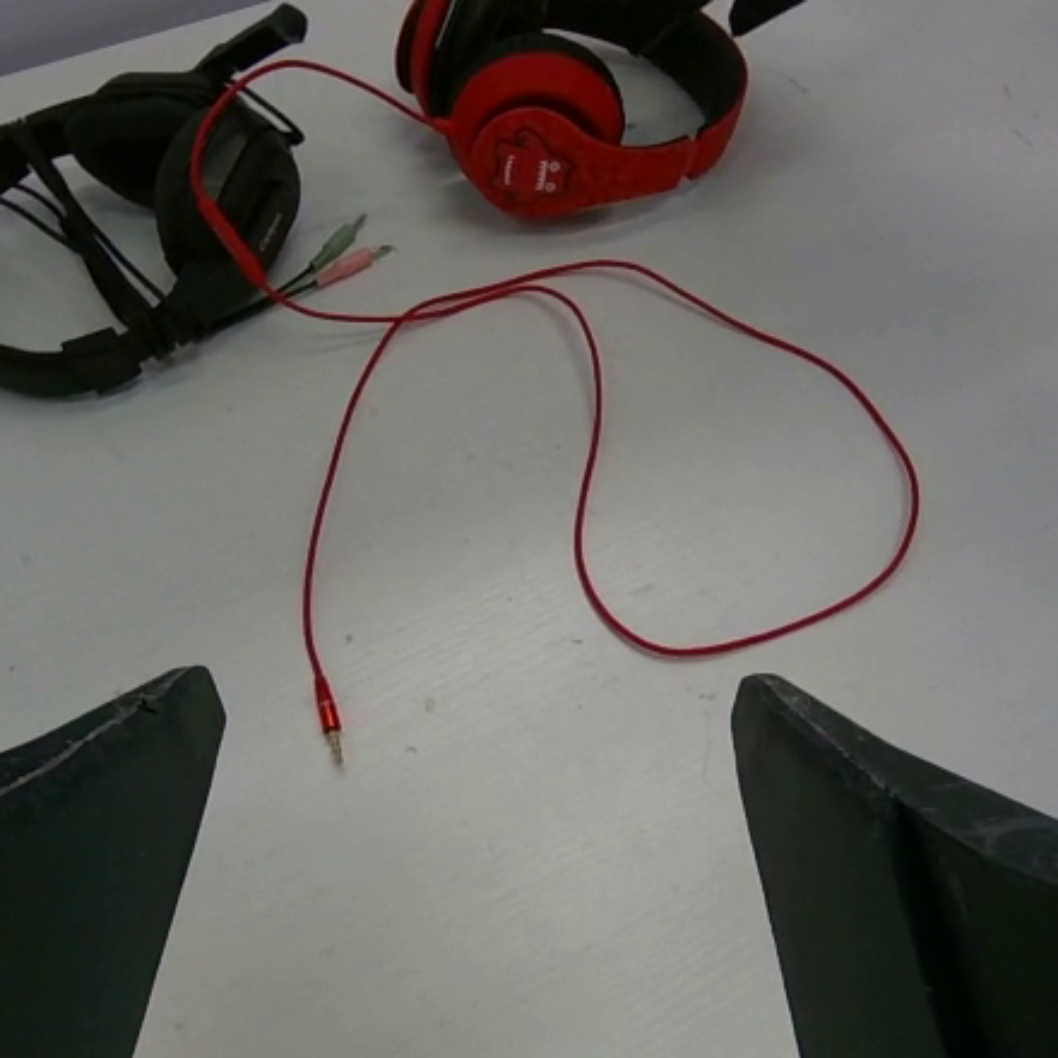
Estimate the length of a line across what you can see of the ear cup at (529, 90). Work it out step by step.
Real size ≈ 7.6 cm
Endpoints: (460, 94), (616, 86)
Size in pixels = √((616 − 460)² + (94 − 86)²) = 156 px
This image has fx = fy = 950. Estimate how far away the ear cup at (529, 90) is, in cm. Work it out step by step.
Depth = focal length × real size / size in pixels = 950 × 7.6 / 156 = 46.3 cm
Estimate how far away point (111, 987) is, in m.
0.112
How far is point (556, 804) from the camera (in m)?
0.359
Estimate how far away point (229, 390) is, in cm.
45.6
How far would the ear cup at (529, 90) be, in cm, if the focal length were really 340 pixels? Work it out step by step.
Depth = focal length × real size / size in pixels = 340 × 7.6 / 156 = 16.6 cm
